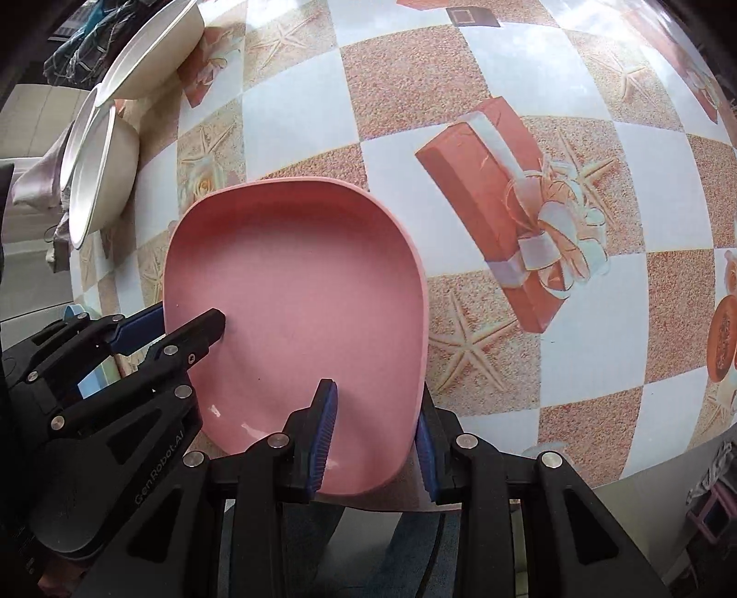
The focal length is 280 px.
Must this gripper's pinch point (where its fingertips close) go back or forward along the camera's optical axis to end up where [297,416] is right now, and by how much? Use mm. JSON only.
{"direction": "back", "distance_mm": 41}

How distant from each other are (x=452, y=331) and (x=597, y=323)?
7.3 cm

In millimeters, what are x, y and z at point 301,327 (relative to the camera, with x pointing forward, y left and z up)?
(124, 31, -7)

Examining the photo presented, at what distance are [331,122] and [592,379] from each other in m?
0.184

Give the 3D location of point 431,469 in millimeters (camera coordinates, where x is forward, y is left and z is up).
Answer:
(71, -17, -44)

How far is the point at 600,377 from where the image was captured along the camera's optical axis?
0.345ft

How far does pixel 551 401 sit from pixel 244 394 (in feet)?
0.505

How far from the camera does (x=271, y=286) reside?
4.95 inches

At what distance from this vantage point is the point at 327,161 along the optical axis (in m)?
0.125

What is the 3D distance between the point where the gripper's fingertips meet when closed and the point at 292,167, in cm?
12.0

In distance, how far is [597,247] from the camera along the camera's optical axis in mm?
97

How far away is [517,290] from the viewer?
0.369 ft

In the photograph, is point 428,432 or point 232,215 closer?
point 428,432

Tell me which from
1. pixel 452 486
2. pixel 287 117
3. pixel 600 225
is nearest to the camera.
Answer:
pixel 452 486

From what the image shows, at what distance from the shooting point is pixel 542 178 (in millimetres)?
100

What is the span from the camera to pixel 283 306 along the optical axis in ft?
0.411

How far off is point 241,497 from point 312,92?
178 millimetres

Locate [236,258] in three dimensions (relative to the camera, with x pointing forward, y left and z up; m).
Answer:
(0.127, 0.065, 0.027)

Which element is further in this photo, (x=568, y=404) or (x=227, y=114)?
(x=227, y=114)

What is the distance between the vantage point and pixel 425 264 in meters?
0.122

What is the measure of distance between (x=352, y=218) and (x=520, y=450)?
0.461 feet

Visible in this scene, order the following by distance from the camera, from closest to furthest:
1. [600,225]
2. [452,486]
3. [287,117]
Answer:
[452,486], [600,225], [287,117]

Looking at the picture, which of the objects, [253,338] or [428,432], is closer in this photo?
[428,432]

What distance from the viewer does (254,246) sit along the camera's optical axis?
124 millimetres

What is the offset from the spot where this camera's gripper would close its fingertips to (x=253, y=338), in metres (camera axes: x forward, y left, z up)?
(0.000, 0.058, 0.024)

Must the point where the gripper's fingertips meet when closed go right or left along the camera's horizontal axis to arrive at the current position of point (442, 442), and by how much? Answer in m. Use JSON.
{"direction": "right", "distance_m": 0.020}

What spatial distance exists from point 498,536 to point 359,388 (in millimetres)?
83
